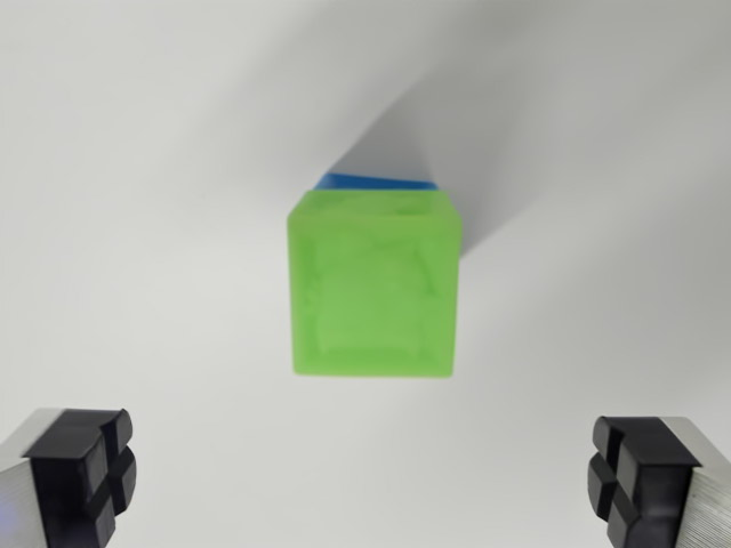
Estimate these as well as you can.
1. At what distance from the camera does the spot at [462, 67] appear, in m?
Approximately 0.26 meters.
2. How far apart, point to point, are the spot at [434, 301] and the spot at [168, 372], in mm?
Approximately 181 millimeters.
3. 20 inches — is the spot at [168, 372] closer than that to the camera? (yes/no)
Yes.
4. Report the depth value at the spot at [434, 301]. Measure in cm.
Approximately 18 centimeters.
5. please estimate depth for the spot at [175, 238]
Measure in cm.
Approximately 28 centimeters.
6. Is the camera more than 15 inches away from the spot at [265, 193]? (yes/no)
No.
